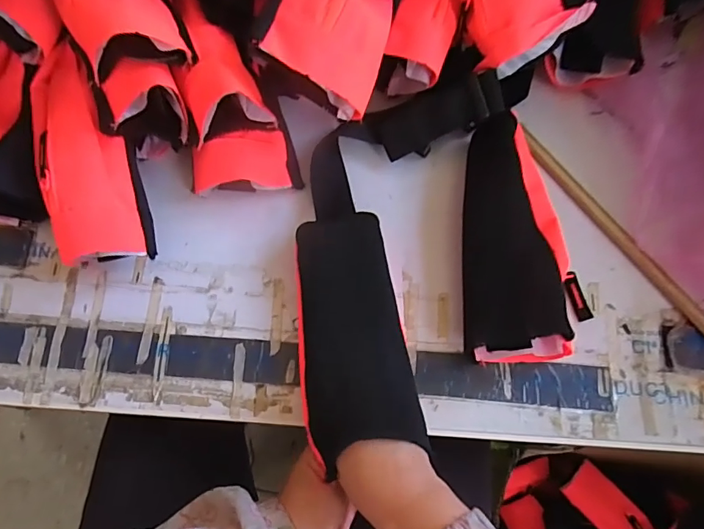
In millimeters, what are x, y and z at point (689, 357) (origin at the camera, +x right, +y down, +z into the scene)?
(294, 85, 447)

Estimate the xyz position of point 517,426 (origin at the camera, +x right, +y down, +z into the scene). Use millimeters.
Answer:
(139, 141, 409)

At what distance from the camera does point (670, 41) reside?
561mm

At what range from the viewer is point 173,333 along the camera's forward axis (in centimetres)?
41.1

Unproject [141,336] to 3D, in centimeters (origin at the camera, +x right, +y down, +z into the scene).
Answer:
(-19.5, 6.7, 40.7)

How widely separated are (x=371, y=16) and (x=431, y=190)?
16.3cm

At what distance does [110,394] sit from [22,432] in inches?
34.92

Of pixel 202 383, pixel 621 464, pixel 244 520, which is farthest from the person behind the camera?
pixel 621 464

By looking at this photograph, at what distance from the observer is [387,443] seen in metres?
0.34

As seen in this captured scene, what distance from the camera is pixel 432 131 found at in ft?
1.61

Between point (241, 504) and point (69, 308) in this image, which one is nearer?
point (241, 504)

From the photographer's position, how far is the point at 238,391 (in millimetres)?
398

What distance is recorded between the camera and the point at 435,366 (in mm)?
424

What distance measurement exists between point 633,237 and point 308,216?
1.005ft

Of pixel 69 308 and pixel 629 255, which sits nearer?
pixel 69 308

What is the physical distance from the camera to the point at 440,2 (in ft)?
1.50

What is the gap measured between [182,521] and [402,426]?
0.660ft

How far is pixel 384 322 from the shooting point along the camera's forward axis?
413mm

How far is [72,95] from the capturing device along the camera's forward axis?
41.3 cm

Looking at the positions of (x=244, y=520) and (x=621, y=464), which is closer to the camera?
(x=244, y=520)

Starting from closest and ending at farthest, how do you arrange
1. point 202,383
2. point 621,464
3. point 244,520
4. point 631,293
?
point 244,520, point 202,383, point 631,293, point 621,464

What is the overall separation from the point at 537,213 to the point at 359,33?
0.22 metres

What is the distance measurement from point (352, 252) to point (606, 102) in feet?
1.01
